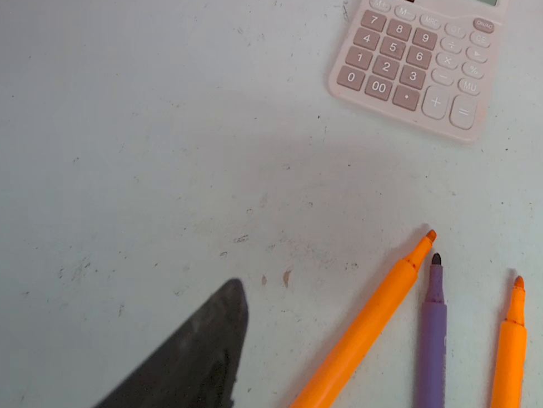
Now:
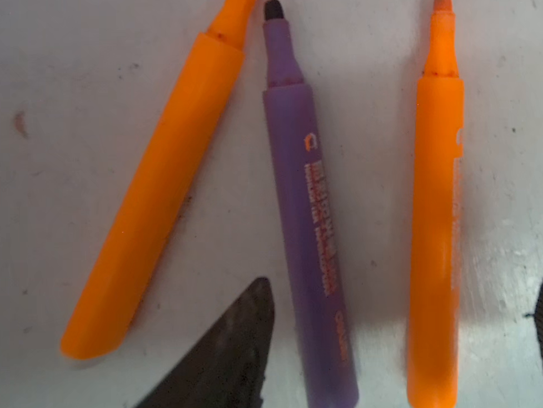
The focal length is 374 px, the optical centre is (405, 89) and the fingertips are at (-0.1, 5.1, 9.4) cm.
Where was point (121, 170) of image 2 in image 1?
[329, 325]
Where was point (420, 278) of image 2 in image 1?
out of view
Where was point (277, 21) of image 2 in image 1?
[438, 266]
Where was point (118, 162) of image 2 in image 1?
[330, 319]
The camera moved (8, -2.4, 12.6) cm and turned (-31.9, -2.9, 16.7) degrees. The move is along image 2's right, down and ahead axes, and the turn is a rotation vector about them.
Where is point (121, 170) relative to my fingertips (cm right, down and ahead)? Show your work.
In image 1: (329, 325)
Lens distortion: small
Corrected for the turn = (329, 325) rotated by (31.9, 2.9, -16.7) degrees = (391, 100)
Parallax in x = 391 − 121 = 270 px
Pixels from centre = 391 − 405 = -14 px
Depth = (focal length × move right − pixels from centre × move ahead) / parallax = (374 × 8 − (-14) × 12.6) / 270 = (2992 − (-176.4)) / 270 = 3168.4 / 270 = 11.7 cm
Right of the camera = (x − centre x) × depth / focal length = (121 − 405) × 11.7 / 374 = -8.9 cm
Down from the camera = (y − centre y) × depth / focal length = (170 − 89) × 11.7 / 374 = 2.5 cm
Offset = (right, down, depth) − fingertips = (-8.9, 2.5, 11.7) − (-0.1, 5.1, 9.4) = (-8.8, -2.6, 2.3) cm
Would the fingertips close on that exact spot? no
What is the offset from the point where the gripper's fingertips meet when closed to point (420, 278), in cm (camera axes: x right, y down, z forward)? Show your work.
In image 1: out of view, so can't triangulate
Depth ≈ 11.3 cm
Right of the camera ≈ 0.5 cm
Down from the camera ≈ 5.4 cm
Offset = (right, down, depth) − fingertips = (0.5, 5.4, 11.3) − (-0.1, 5.1, 9.4) = (0.6, 0.3, 1.9) cm
Would the fingertips close on that exact spot? no
